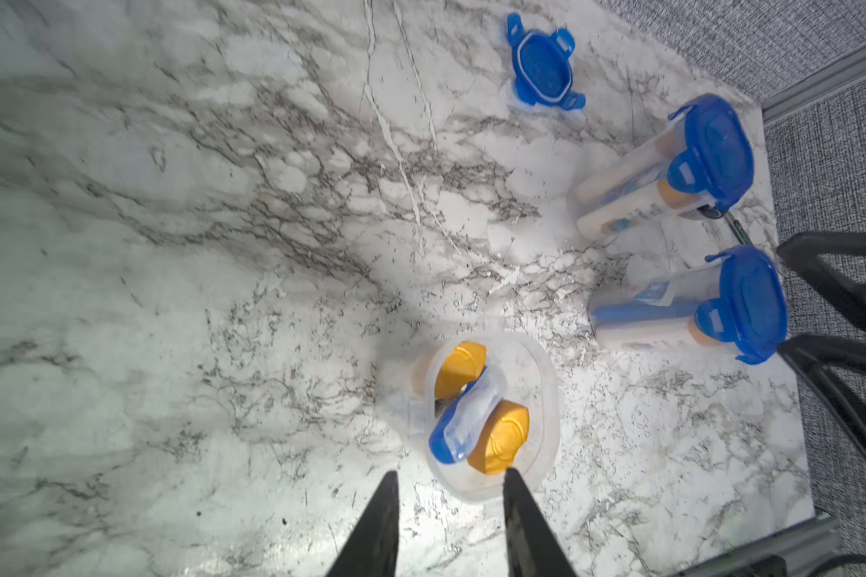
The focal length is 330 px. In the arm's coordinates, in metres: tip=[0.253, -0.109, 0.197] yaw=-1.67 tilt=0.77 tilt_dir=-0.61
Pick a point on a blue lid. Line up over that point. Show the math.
Blue lid: pixel (745, 317)
Spot straight below the gripper: (343, 407)
Offset right in the picture ≈ 0.271 m
Offset up in the picture ≈ 0.063 m
Picture right, in the arm's axes = (cos(yaw), sin(yaw)) = (cos(-1.67), sin(-1.67)) = (-0.099, -0.995)
Picture up, in the arm's axes = (-sin(yaw), cos(yaw)) = (0.995, -0.099)
Move = offset right × picture right + offset up × picture up = 0.271 × (-0.099, -0.995) + 0.063 × (0.995, -0.099) = (0.036, -0.276) m
New position = tip + move = (0.253, -0.109) + (0.036, -0.276) = (0.289, -0.385) m
Length of the move = √(0.036² + (-0.276)²) = 0.278 m
Lined up to begin with (within 0.02 m)? 0.278 ≥ 0.02, so no
